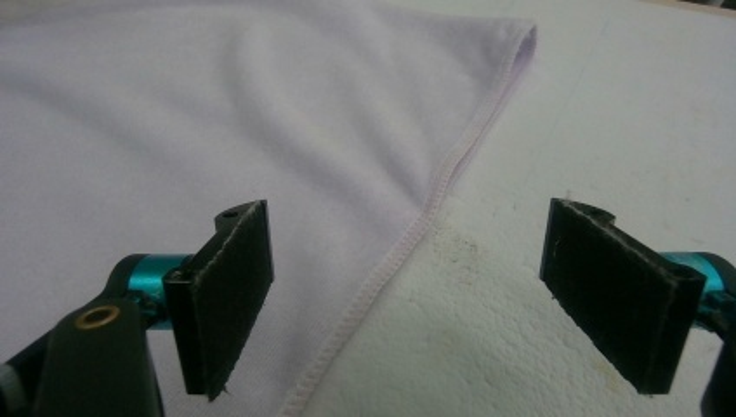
- For this image, determine the depth of the point at (552, 400). Report lengths in cm. A rough figure will do.
- 11 centimeters
- What's the as-the-crow-flies distance from the point at (49, 86) to the point at (247, 304)? Report lengths in cm. A rough figure will do.
- 26 centimeters
- how far is it the point at (269, 296) to the point at (709, 240)
Report lengths in cm. A rough figure will do.
- 17 centimeters
- Give me the range from the camera to the point at (269, 296). Report lengths in cm. A rough figure will do.
- 14 centimeters
- What's the depth to the point at (108, 134)? Report lengths in cm. A rough figure will do.
- 21 centimeters
- Does the point at (49, 86) appear deeper in the image than the point at (709, 240)?
- Yes
- Which is nearer to us in this shot, the point at (247, 304) or the point at (273, 348)?
- The point at (247, 304)
- How far is the point at (108, 134) from the point at (552, 400)? Report lengths in cm. A rough figure will do.
- 24 centimeters
